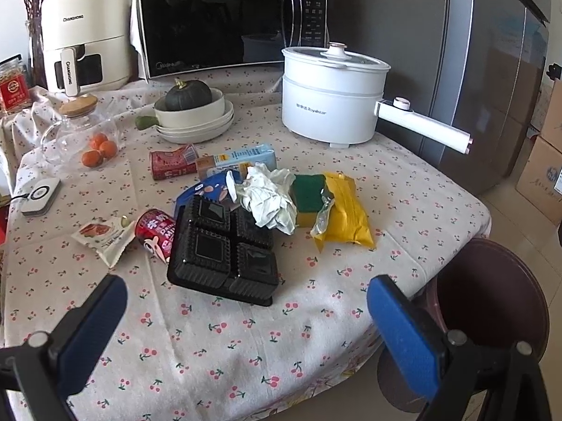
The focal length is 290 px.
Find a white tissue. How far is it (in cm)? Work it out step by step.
Location: (262, 193)
Endpoints: (227, 188), (293, 203)
Apparent size = √((293 − 227)² + (203 − 188)²) = 68 px
Actual size ≈ 7.7 cm
Depth = focal length × actual size ÷ apparent size = 290 × 7.7 ÷ 68 = 32.8 cm
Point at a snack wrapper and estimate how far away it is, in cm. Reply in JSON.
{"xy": [109, 237], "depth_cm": 35.5}
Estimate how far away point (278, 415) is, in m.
0.418
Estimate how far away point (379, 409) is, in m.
0.403
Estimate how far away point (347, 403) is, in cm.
42.5
